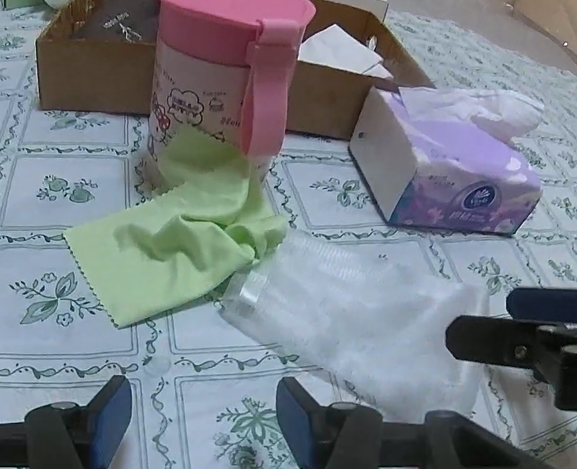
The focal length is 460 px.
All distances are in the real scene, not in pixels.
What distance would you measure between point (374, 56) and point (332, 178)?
0.172 metres

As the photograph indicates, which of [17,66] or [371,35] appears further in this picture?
[371,35]

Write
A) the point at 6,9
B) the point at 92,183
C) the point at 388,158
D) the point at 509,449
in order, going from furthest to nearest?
1. the point at 6,9
2. the point at 388,158
3. the point at 92,183
4. the point at 509,449

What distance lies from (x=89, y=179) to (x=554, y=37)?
1.785 meters

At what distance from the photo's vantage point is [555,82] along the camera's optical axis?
85.5 cm

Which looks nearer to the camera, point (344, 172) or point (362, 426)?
point (362, 426)

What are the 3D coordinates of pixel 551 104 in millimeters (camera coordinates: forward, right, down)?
(700, 487, -241)

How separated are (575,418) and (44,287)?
0.354m

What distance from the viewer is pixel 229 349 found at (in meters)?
0.225

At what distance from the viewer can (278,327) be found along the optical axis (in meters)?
0.242

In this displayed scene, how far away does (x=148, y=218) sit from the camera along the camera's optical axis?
9.97 inches

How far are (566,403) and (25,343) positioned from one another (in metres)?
0.238

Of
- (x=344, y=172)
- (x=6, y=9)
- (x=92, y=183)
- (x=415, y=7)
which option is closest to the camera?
(x=92, y=183)

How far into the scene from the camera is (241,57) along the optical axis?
0.718ft

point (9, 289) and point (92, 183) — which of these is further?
point (92, 183)

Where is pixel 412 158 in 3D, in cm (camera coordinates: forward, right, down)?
(29.5, 8.4, -5.2)

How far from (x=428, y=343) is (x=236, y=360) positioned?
118 millimetres

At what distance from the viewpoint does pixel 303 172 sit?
1.140ft

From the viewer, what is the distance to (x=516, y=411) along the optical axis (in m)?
0.246

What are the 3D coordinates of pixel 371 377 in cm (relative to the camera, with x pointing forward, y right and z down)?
(23.7, 4.7, 7.6)

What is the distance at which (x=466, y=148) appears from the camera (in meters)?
0.309

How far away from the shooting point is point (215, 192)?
25.7 centimetres

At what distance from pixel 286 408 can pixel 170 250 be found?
14.1 cm
